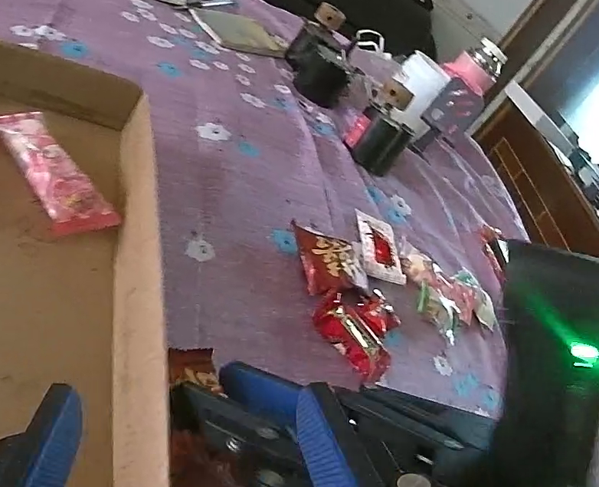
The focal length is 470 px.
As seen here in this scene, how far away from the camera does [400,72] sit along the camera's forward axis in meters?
0.608

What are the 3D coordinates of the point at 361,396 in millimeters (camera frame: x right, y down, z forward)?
(29, 65, 198)

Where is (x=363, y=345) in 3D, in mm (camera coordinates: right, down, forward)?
(42, 63, 293)

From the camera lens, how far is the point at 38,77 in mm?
250

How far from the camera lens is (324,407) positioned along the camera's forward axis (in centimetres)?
10.5

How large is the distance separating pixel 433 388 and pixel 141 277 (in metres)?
0.236

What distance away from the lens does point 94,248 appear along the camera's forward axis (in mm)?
223

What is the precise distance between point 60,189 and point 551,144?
1488 mm

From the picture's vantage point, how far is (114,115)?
0.287 metres

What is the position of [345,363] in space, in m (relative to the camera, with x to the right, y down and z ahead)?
(0.030, 0.074, 0.291)

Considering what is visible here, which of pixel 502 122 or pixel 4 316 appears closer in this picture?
pixel 4 316

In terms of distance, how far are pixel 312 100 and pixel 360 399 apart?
0.409 meters

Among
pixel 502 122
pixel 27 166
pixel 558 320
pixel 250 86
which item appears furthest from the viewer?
pixel 502 122

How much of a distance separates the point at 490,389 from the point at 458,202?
0.874 feet

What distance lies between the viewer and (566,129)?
57.36 inches

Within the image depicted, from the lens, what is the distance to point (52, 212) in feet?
0.672

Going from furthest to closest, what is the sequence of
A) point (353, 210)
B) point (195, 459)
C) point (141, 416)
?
point (353, 210)
point (195, 459)
point (141, 416)

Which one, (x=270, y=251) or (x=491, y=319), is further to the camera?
(x=491, y=319)

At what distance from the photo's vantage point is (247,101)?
429 millimetres

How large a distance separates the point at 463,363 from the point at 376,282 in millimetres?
107

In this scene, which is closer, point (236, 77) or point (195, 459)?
point (195, 459)

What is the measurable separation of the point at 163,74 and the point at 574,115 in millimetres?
1669

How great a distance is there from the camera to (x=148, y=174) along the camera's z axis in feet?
0.781
